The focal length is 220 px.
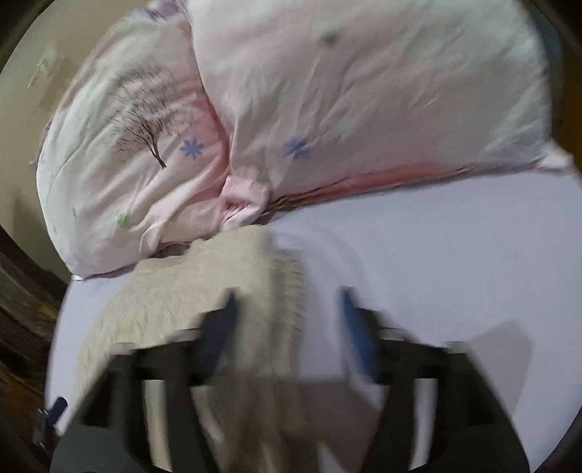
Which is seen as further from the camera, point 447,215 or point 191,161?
point 191,161

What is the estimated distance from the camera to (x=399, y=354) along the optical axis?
66 mm

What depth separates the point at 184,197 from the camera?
235 millimetres

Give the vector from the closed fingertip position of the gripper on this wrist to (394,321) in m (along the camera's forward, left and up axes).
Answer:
(0.006, -0.072, -0.020)

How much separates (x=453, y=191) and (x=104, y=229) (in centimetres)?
44.6

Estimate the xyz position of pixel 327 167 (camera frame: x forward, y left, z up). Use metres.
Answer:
(0.201, -0.036, 0.067)

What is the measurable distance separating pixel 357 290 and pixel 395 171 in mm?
126

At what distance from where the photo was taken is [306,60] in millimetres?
129

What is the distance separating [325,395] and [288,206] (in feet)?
0.62

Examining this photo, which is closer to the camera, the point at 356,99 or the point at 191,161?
the point at 356,99

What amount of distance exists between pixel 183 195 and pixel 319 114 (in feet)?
0.56

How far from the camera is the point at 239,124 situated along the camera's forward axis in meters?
0.18

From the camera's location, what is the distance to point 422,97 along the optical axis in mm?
130

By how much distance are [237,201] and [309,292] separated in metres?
0.13

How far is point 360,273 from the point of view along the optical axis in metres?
0.17

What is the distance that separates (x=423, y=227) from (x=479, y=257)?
0.06 metres

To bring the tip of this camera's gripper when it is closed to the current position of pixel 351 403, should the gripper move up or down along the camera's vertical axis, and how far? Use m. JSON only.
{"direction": "down", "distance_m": 0.072}

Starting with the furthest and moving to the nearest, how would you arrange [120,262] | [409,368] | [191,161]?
[120,262] > [191,161] > [409,368]

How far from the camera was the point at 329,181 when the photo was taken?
0.22 m

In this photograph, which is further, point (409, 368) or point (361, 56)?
point (361, 56)

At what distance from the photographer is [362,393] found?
0.12m

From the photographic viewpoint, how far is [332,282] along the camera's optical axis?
17.2 centimetres

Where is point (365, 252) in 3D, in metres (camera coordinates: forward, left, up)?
(0.177, -0.062, -0.011)

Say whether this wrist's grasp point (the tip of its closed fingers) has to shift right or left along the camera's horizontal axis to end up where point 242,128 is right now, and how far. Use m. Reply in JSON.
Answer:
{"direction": "left", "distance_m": 0.044}

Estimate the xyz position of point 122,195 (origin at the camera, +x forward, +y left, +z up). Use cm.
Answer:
(22.6, 21.5, 5.7)

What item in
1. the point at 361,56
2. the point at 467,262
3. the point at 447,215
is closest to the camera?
the point at 361,56

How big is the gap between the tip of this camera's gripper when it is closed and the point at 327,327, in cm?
4.5
